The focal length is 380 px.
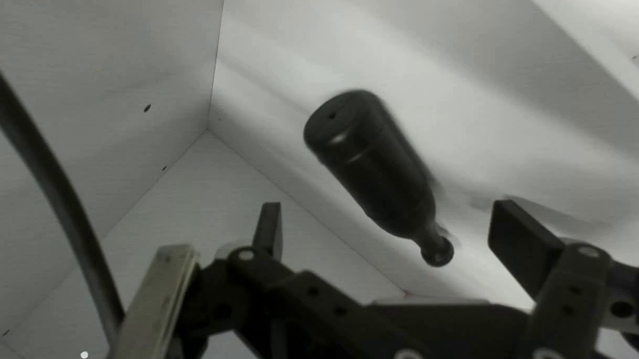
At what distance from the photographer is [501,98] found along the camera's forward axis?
0.429 feet

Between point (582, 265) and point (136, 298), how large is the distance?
12.1 cm

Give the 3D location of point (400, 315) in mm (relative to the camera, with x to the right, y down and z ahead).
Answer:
(19, 32, 92)

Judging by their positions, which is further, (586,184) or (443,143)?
(443,143)

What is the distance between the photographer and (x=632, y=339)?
0.11 metres

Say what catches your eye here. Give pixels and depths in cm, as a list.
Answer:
- bottle [382, 172]: 17.0 cm

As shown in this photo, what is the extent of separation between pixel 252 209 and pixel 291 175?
2.29 inches

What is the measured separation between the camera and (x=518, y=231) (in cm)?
14.0

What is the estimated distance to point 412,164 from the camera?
7.08 inches

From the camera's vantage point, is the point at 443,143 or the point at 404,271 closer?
the point at 443,143

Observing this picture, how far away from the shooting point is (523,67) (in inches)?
4.63

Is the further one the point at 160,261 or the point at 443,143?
the point at 443,143

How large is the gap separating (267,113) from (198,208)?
12.3 cm

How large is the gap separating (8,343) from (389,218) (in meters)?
0.27

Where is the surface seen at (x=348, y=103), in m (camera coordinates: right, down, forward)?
(0.013, -0.033, 0.169)

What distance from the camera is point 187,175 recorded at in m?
0.33

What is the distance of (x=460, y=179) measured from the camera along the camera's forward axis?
0.585 ft

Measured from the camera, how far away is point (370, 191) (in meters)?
0.18
